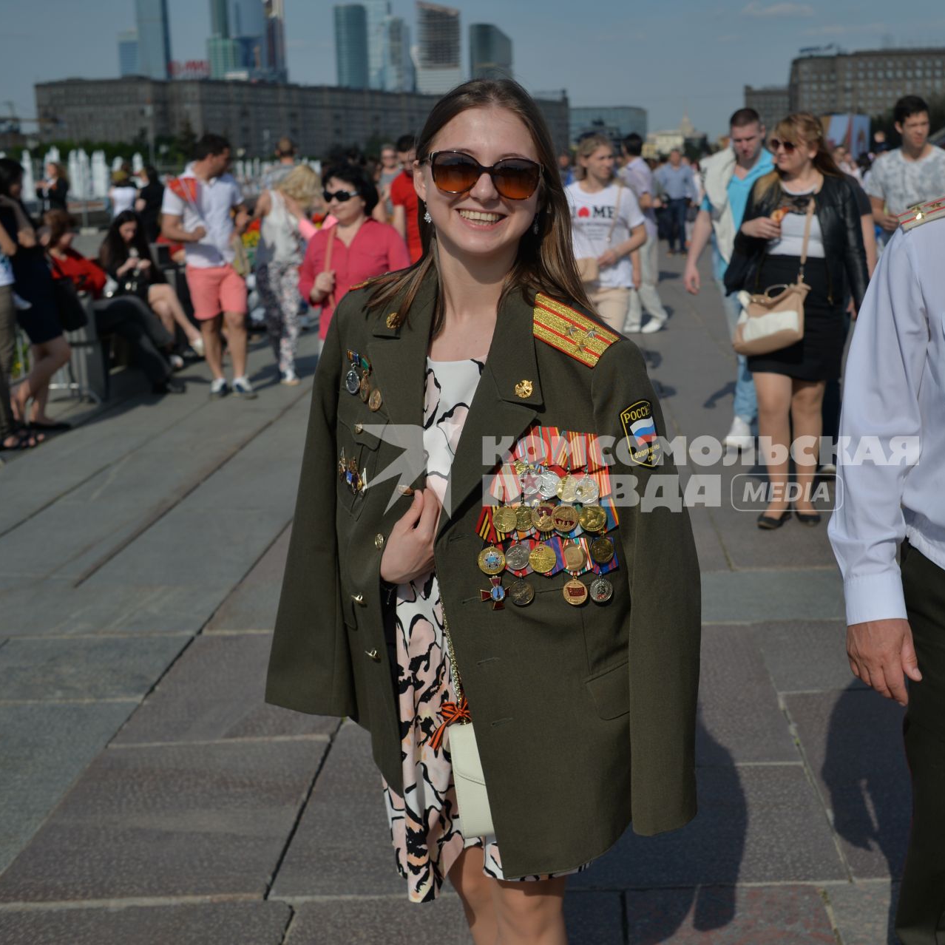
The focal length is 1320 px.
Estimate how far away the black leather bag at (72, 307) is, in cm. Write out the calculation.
Endpoints: (63, 277), (76, 330)
Real span: about 38.4 cm
Span in pixels = sqrt((76 - 63)^2 + (330 - 277)^2) = 55 px
Depth = focal length * real span / span in pixels = 1320 * 38.4 / 55 = 921.6 cm
